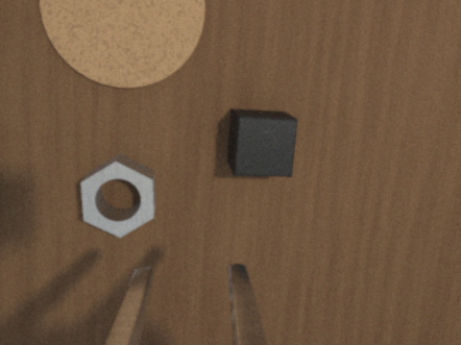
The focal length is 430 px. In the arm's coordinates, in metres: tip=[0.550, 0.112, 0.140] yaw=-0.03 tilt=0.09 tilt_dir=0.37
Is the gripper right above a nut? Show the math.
Nut: at (112, 214)
Where the gripper would land: (184, 182)
Error right in the image ~ -0.043 m
Error up in the image ~ -0.013 m
Image right, in the arm's axes = (cos(yaw), sin(yaw)) = (cos(-0.03), sin(-0.03)) = (1.000, -0.030)
Image up, in the arm's axes = (-sin(yaw), cos(yaw)) = (0.030, 1.000)
Move = error right * image right + error up * image up = -0.043 * (1.000, -0.030) + (-0.013) * (0.030, 1.000) = (-0.043, -0.012) m
New position = tip + move = (0.550, 0.112) + (-0.043, -0.012) = (0.507, 0.100) m
Distance to move = sqrt((-0.043)**2 + (-0.012)**2) = 0.045 m
Lined up (within 0.02 m)? 0.045 >= 0.02, so no
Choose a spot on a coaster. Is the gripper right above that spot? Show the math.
Coaster: at (122, 2)
Where the gripper would land: (184, 182)
Error right in the image ~ -0.029 m
Error up in the image ~ 0.104 m
Image right, in the arm's axes = (cos(yaw), sin(yaw)) = (cos(-0.03), sin(-0.03)) = (1.000, -0.030)
Image up, in the arm's axes = (-sin(yaw), cos(yaw)) = (0.030, 1.000)
Move = error right * image right + error up * image up = -0.029 * (1.000, -0.030) + 0.104 * (0.030, 1.000) = (-0.026, 0.105) m
New position = tip + move = (0.550, 0.112) + (-0.026, 0.105) = (0.524, 0.217) m
Distance to move = sqrt((-0.026)**2 + 0.105**2) = 0.108 m
Lined up (within 0.02 m)? 0.108 >= 0.02, so no
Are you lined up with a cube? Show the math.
Cube: at (261, 143)
Where the gripper would land: (184, 182)
Error right in the image ~ 0.041 m
Error up in the image ~ 0.029 m
Image right, in the arm's axes = (cos(yaw), sin(yaw)) = (cos(-0.03), sin(-0.03)) = (1.000, -0.030)
Image up, in the arm's axes = (-sin(yaw), cos(yaw)) = (0.030, 1.000)
Move = error right * image right + error up * image up = 0.041 * (1.000, -0.030) + 0.029 * (0.030, 1.000) = (0.042, 0.028) m
New position = tip + move = (0.550, 0.112) + (0.042, 0.028) = (0.592, 0.140) m
Distance to move = sqrt(0.042**2 + 0.028**2) = 0.050 m
Lined up (within 0.02 m)? 0.050 >= 0.02, so no
